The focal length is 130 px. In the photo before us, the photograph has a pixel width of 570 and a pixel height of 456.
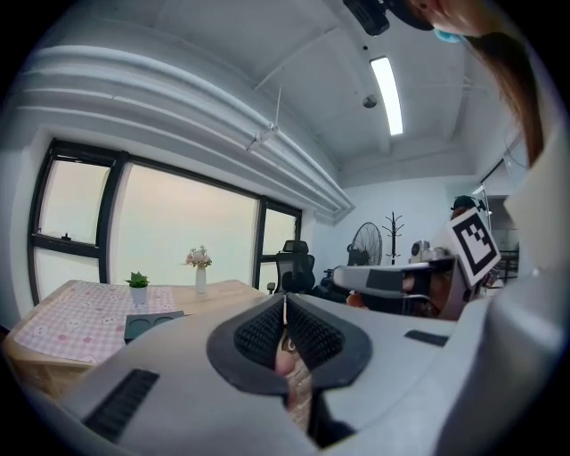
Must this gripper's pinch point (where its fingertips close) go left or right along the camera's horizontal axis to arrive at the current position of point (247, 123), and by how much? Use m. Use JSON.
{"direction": "left", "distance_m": 0.295}

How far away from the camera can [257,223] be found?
184.0cm

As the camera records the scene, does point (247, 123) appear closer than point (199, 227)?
Yes

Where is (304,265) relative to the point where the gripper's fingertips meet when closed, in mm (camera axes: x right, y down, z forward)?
(251, 459, 1641)

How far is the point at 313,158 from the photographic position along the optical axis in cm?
235.1

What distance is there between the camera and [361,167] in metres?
2.805

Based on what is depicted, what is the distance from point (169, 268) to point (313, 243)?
2.131 m

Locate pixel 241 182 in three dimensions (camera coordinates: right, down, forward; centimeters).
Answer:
(-49.5, -52.6, 146.3)

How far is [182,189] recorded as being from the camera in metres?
1.186

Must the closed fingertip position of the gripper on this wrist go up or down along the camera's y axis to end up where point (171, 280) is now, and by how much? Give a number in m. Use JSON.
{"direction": "down", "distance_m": 0.493}

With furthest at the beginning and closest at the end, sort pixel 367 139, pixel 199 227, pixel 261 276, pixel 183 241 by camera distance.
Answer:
pixel 367 139 → pixel 261 276 → pixel 199 227 → pixel 183 241

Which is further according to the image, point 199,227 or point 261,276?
point 261,276

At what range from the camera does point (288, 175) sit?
1728mm

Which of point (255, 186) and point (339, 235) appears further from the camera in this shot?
point (339, 235)

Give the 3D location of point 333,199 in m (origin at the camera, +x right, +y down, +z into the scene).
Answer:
(0.929, -0.548, 2.448)

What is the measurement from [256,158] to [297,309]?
154.5 cm

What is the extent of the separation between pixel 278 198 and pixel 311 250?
1097 millimetres

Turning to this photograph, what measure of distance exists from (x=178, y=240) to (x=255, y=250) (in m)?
0.946

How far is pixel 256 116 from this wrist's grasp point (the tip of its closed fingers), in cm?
115.3

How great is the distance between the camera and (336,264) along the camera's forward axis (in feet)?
9.419

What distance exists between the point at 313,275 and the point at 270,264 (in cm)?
66.1

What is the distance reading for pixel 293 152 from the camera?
1217mm

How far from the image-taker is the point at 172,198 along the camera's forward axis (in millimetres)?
1118

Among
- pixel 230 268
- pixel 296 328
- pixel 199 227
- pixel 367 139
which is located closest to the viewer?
pixel 296 328

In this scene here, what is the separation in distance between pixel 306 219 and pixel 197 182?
1847 mm

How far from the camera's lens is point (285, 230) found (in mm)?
2297

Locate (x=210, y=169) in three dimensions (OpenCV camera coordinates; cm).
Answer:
(-73.4, -57.6, 117.2)
